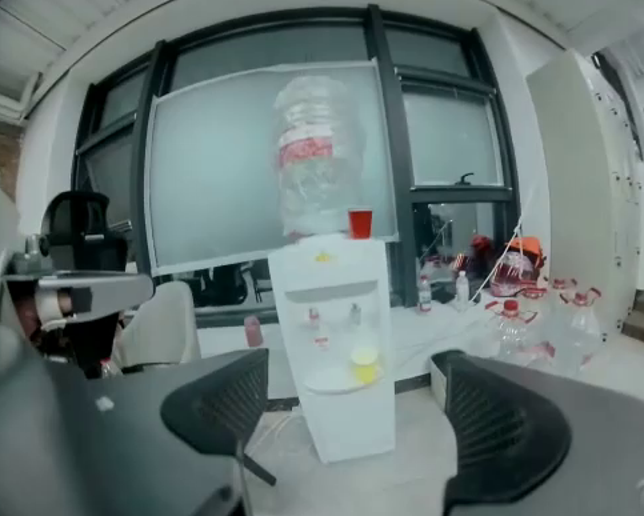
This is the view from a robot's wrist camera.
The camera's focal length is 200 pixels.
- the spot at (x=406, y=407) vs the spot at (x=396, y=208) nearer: spot at (x=406, y=407)
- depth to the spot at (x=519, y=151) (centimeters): 89
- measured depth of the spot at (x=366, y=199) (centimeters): 115
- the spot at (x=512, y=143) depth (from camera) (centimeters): 93
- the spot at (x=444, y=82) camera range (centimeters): 93
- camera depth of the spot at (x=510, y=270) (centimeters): 91
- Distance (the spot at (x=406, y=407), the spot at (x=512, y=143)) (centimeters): 185
